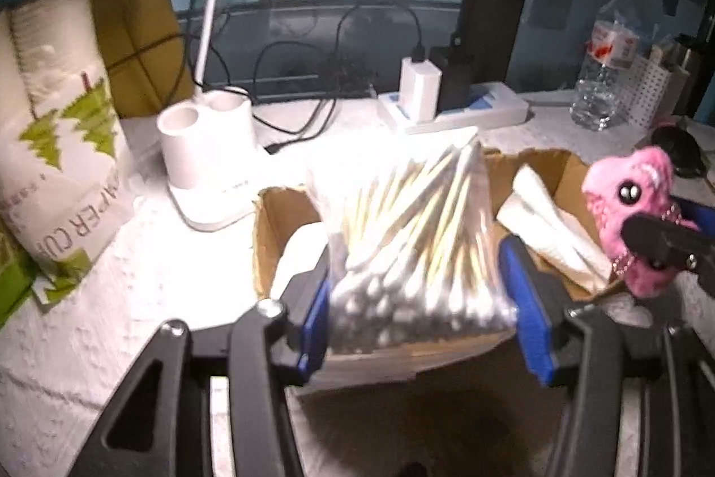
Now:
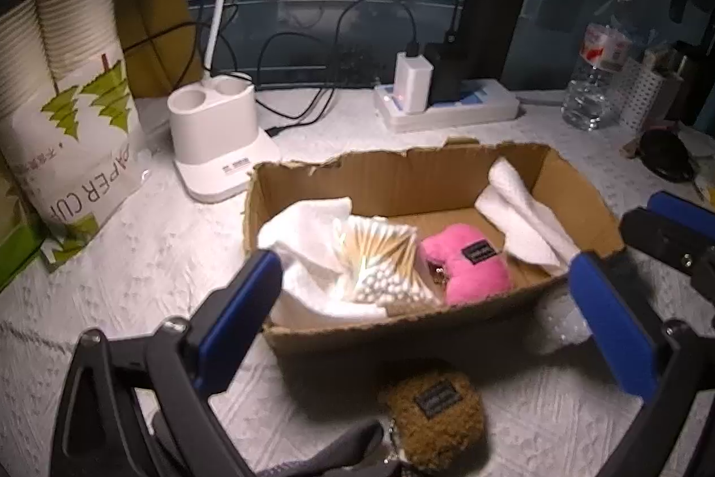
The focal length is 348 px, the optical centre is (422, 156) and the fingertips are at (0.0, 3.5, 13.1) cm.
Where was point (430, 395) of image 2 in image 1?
[473, 429]
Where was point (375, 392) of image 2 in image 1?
[413, 431]
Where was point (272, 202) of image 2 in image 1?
[280, 230]
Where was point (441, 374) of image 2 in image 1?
[482, 406]
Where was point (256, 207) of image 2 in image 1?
[263, 238]
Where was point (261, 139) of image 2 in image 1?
[261, 157]
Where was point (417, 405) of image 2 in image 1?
[460, 442]
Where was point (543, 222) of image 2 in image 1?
[571, 231]
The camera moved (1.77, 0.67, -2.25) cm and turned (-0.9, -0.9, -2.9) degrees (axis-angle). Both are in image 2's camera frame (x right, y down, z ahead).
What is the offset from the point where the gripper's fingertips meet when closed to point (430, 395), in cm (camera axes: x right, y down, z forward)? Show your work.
In image 1: (473, 429)
Lens distortion: too large to triangulate
Depth by eye ≈ 16.1 cm
Right of the camera ≈ 0.5 cm
Down from the camera ≈ 13.4 cm
From the fingertips = (right, down, depth) - fingertips = (0.5, 13.4, 16.1) - (0.0, 3.5, 13.1) = (0.5, 9.9, 3.0) cm
Between the fingers? no
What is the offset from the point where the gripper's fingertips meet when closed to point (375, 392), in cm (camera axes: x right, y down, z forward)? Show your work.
In image 1: (413, 431)
Lens distortion: too large to triangulate
Depth by eye ≈ 17.9 cm
Right of the camera ≈ -3.0 cm
Down from the camera ≈ 14.8 cm
From the fingertips = (right, down, depth) - fingertips = (-3.0, 14.8, 17.9) - (0.0, 3.5, 13.1) = (-3.0, 11.3, 4.8) cm
Between the fingers? no
